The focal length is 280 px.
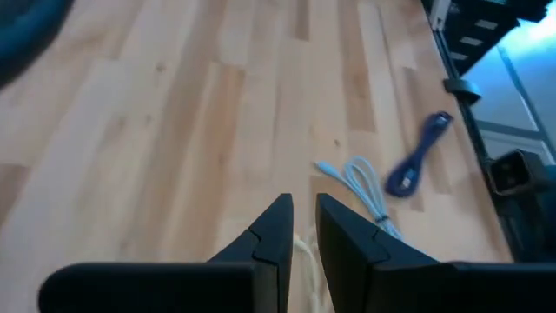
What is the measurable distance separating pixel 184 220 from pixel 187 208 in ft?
0.039

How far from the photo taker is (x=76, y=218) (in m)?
0.242

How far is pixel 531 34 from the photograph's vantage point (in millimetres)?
2311

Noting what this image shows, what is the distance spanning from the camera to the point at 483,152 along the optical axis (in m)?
0.372

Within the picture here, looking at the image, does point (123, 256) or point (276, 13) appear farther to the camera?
point (276, 13)

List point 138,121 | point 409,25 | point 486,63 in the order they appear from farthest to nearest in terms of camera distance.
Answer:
point 486,63 > point 409,25 > point 138,121

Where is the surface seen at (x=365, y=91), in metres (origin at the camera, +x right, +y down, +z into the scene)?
(0.119, -0.094, 0.391)

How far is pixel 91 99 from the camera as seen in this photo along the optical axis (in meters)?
0.302

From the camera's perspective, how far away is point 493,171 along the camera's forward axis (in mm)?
342

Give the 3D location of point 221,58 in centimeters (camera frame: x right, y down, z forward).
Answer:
(-7.7, -13.2, 36.8)

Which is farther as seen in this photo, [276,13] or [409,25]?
[409,25]

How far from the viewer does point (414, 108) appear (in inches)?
15.48

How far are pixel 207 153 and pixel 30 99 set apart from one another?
19.0cm

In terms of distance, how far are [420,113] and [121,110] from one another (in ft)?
1.243

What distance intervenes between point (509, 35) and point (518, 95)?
165.1 centimetres

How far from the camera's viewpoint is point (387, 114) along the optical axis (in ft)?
1.237

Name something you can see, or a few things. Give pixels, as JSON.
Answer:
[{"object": "cream cable", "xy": [305, 249]}]

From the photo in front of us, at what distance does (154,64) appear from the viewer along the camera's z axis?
0.342 meters
